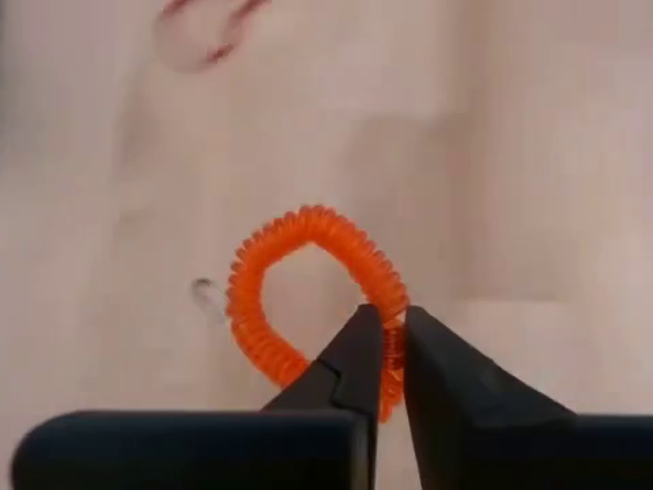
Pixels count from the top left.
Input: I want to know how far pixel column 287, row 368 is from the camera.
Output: 12.1 cm
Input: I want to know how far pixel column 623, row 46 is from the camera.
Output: 20.0 cm
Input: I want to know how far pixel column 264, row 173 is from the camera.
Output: 18.7 cm
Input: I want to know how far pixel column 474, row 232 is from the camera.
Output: 18.3 cm
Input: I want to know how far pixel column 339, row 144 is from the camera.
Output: 18.9 cm
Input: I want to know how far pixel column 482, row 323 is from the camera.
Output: 17.6 cm
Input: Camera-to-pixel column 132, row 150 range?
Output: 18.8 cm
